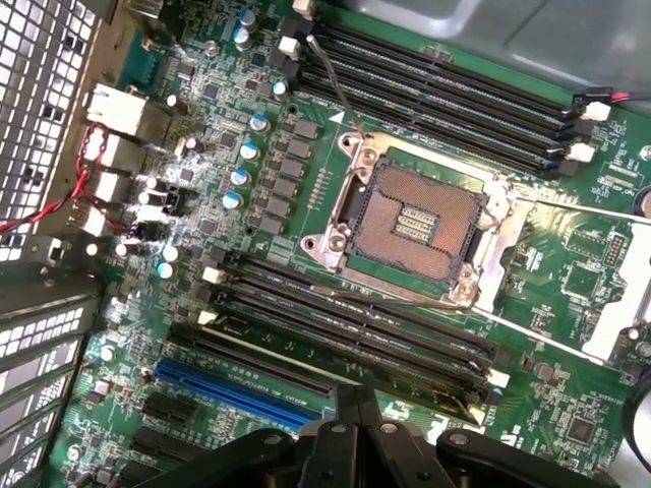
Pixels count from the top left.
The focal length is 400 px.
Q: Compared to the spot at pixel (20, 201), how much farther from the lens is the CPU socket at pixel (412, 218)? Answer in a sentence.
A: The depth of the CPU socket at pixel (412, 218) exceeds that of the spot at pixel (20, 201) by 0.044 metres.
